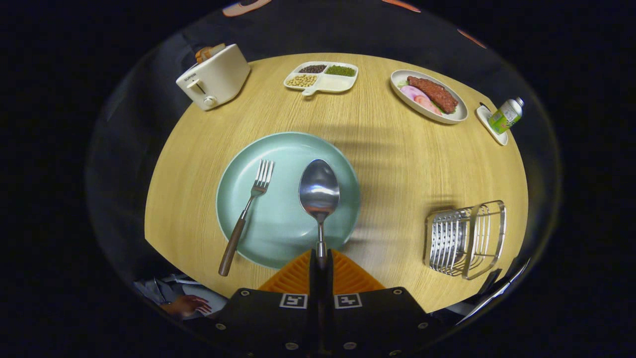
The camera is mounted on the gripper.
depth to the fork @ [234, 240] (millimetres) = 179
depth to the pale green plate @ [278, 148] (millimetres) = 240
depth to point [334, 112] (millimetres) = 272
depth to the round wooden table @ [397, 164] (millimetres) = 231
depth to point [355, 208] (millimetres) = 194
